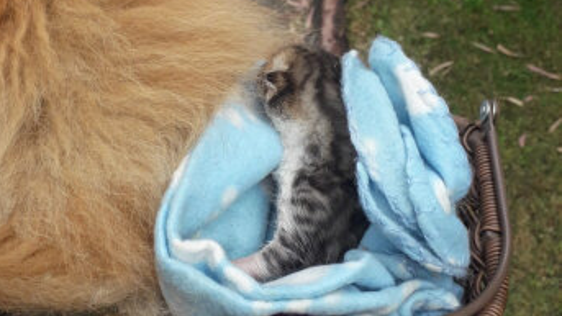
The blue fleece blanket lies at roughly 31.7 in from the camera.
